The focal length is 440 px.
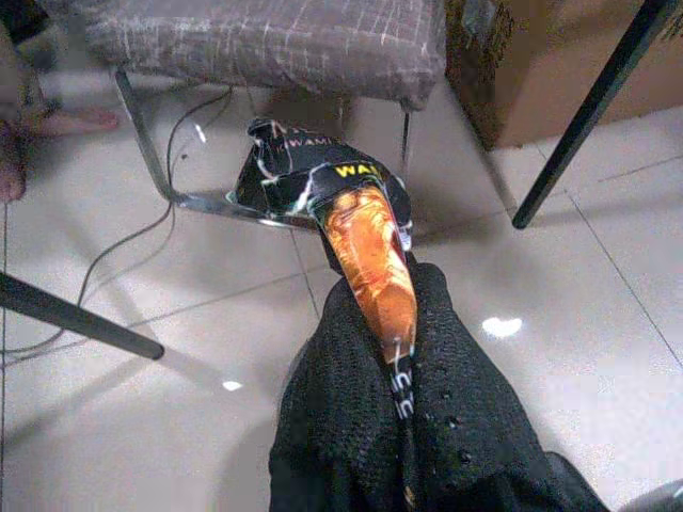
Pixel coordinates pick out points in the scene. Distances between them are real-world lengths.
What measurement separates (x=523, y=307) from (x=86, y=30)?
764mm

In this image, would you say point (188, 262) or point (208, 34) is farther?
point (188, 262)

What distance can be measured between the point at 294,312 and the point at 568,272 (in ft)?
1.68

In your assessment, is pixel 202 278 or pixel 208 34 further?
pixel 202 278

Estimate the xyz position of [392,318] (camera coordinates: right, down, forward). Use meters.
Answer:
(0.008, 0.010, 0.068)

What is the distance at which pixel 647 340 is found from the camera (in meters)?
0.75

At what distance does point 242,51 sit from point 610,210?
29.59 inches

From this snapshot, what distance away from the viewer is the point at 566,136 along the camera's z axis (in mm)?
632

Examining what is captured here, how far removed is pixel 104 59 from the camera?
530mm

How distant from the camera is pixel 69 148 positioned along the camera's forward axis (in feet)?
3.02

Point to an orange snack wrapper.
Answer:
(352, 229)

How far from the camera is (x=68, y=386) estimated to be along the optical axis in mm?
735

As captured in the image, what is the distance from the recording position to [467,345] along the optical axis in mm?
67

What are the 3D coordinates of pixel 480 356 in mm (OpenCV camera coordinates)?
(21, 15, 67)

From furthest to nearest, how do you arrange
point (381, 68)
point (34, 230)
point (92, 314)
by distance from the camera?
point (34, 230)
point (92, 314)
point (381, 68)

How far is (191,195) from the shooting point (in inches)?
34.21

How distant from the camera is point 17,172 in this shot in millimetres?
872

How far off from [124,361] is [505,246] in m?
0.72
